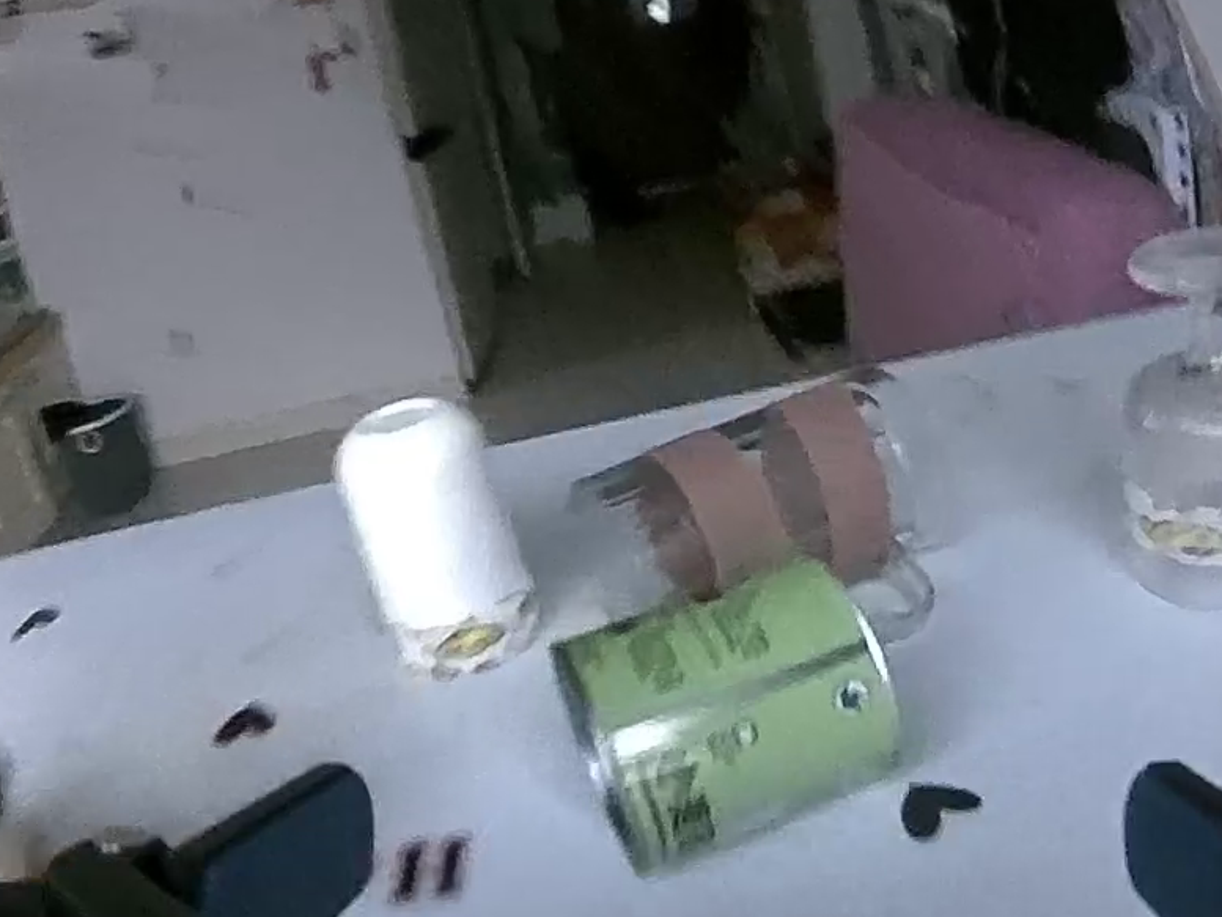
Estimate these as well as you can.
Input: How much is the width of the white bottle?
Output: 60 mm.
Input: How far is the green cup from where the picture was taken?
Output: 313 mm.
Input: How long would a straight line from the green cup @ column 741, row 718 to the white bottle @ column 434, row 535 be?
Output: 174 mm.
